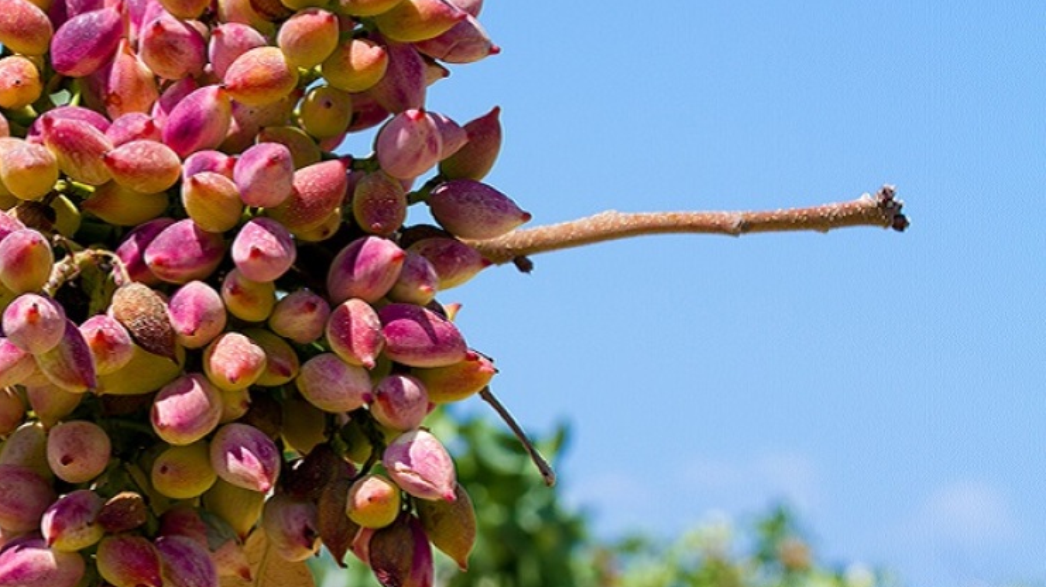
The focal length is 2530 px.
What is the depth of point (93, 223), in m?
0.574
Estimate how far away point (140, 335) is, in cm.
52.8
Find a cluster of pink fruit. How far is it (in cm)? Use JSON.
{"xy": [160, 247], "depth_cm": 53.9}
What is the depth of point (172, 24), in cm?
56.1
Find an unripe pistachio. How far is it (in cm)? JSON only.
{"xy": [33, 572], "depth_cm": 53.0}
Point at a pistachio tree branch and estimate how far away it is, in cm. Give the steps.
Pixel: (692, 225)
Opposite edges: (465, 240), (899, 208)
Apparent size = sqrt((899 - 465)**2 + (240 - 208)**2) = 435 px
True size ~ 10.1 cm
Distance = focal length * true size / apparent size = 2530 * 10.1 / 435 = 58.7 cm
